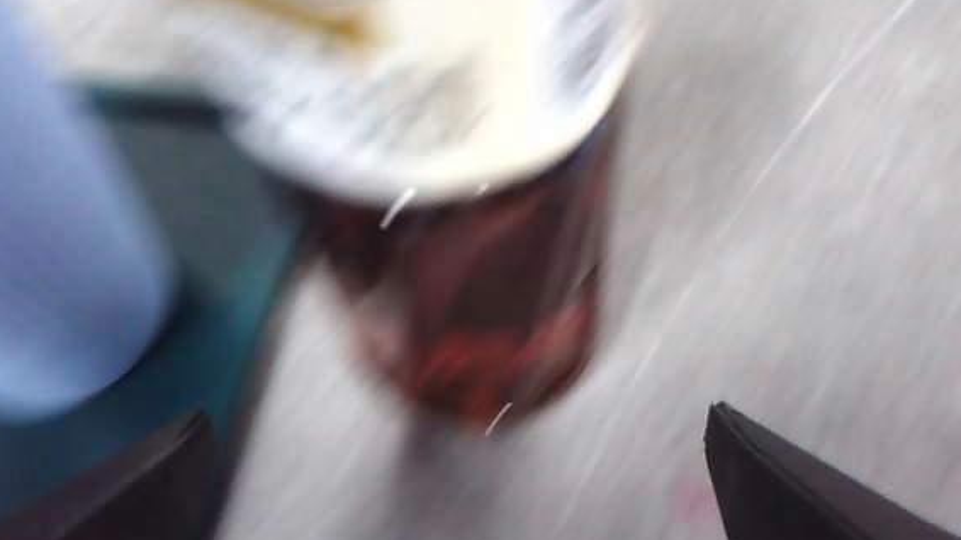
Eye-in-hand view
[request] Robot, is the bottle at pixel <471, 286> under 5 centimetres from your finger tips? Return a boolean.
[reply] true
